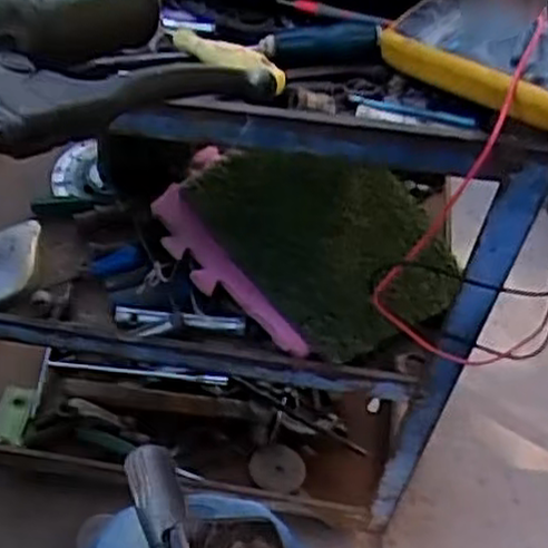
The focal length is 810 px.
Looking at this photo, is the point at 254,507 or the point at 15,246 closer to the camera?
the point at 254,507

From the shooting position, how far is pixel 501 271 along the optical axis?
706 mm

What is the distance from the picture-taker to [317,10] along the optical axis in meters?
0.717

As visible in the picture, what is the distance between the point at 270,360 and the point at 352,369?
0.279ft

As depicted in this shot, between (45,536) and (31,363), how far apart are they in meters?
0.247

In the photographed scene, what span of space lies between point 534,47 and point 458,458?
72.8 centimetres

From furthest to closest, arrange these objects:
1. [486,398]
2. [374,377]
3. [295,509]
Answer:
1. [486,398]
2. [295,509]
3. [374,377]

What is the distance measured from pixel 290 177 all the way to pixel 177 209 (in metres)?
0.130

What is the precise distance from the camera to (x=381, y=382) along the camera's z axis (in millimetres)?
835

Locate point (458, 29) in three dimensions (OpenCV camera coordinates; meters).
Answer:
(0.140, -0.185, 0.673)

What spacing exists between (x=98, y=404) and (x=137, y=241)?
26.2 cm

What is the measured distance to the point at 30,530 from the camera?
1067 mm

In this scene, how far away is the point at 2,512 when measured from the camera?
1.080 m

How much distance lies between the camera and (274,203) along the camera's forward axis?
925mm

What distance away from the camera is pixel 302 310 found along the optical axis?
0.859 meters

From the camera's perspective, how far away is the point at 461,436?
1.238 metres

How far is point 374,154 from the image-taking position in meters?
0.644

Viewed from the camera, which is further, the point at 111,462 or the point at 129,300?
the point at 111,462

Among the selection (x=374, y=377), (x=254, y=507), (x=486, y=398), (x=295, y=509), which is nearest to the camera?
(x=254, y=507)

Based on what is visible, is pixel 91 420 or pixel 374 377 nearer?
pixel 374 377

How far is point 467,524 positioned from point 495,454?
0.425 ft

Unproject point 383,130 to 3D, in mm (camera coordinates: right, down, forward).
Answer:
(80, -104, 633)

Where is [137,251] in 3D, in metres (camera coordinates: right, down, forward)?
(-0.162, -0.026, 0.954)
